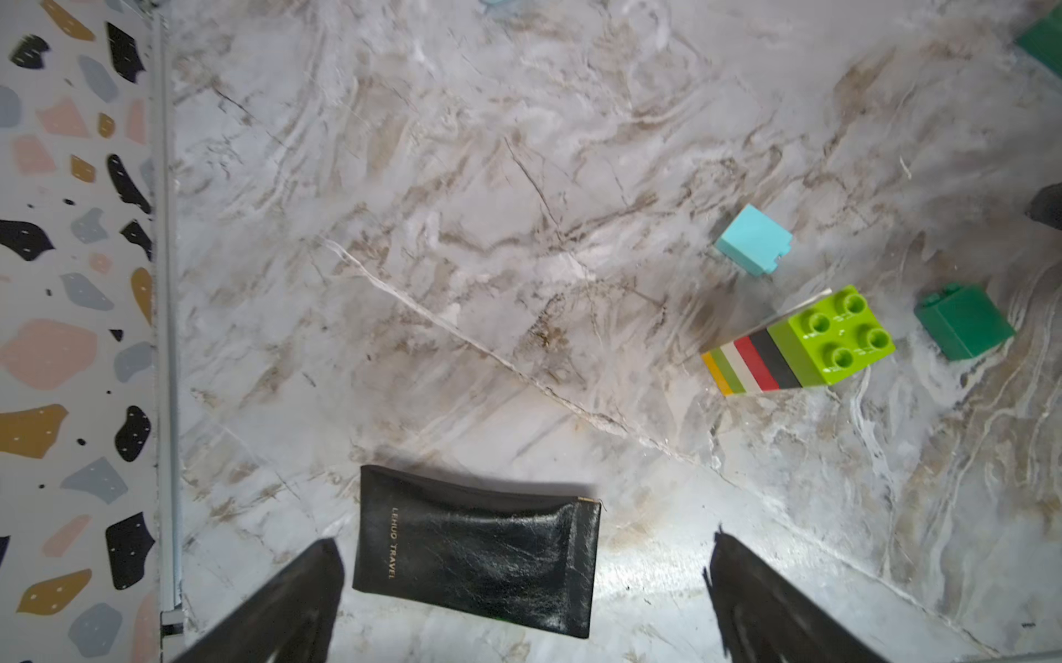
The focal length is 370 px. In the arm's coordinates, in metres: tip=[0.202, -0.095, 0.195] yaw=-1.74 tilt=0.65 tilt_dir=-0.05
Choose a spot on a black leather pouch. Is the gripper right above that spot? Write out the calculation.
Black leather pouch: pixel (477, 551)
Going straight down, the gripper lands at: (548, 463)
Offset right in the picture ~ -0.050 m
Offset up in the picture ~ -0.054 m
Picture right, in the arm's axes = (cos(yaw), sin(yaw)) = (cos(-1.74), sin(-1.74)) = (-0.168, -0.986)
Picture up, in the arm's axes = (-sin(yaw), cos(yaw)) = (0.986, -0.168)
Move = offset right * picture right + offset up * picture up = -0.050 * (-0.168, -0.986) + (-0.054) * (0.986, -0.168) = (-0.045, 0.058) m
New position = tip + move = (0.202, -0.095) + (-0.045, 0.058) = (0.157, -0.037) m
Distance to move = sqrt((-0.045)**2 + 0.058**2) = 0.073 m
Lined up (within 0.02 m)? 0.073 >= 0.02, so no
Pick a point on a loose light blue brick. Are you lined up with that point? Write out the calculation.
Loose light blue brick: pixel (753, 239)
Going straight down, the gripper lands at: (548, 463)
Offset right in the picture ~ 0.155 m
Offset up in the picture ~ 0.153 m
Picture right, in the arm's axes = (cos(yaw), sin(yaw)) = (cos(-1.74), sin(-1.74)) = (-0.168, -0.986)
Picture up, in the arm's axes = (-sin(yaw), cos(yaw)) = (0.986, -0.168)
Move = offset right * picture right + offset up * picture up = 0.155 * (-0.168, -0.986) + 0.153 * (0.986, -0.168) = (0.125, -0.179) m
New position = tip + move = (0.202, -0.095) + (0.125, -0.179) = (0.327, -0.274) m
Distance to move = sqrt(0.125**2 + (-0.179)**2) = 0.218 m
Lined up (within 0.02 m)? 0.218 >= 0.02, so no
